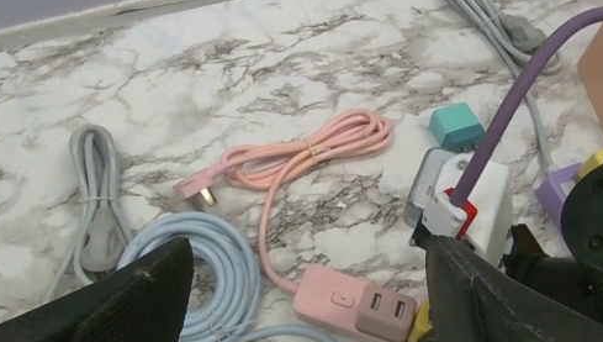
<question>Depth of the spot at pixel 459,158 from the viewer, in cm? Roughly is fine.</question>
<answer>27 cm or so.</answer>
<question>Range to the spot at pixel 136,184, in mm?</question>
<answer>Looks like 521 mm.</answer>
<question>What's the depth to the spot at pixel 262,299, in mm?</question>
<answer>I'd estimate 462 mm.</answer>
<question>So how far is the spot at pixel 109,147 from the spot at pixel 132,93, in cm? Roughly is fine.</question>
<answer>It comes to 9 cm.</answer>
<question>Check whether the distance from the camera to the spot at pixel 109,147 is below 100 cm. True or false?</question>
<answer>true</answer>
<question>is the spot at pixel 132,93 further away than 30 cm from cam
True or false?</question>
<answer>true</answer>
